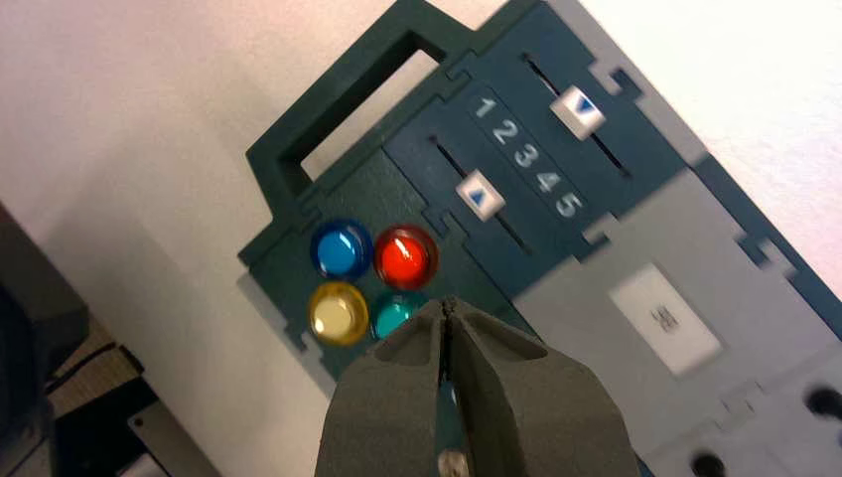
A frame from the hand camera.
[INFO] the twin top slider at <579, 111> length estimate: 2.1 centimeters
[INFO] measured distance the bottom slider at <482, 195> to the twin top slider at <579, 111>: 5.5 centimeters
[INFO] the twin top slider at <579, 111> depth (from camera): 18.0 centimeters
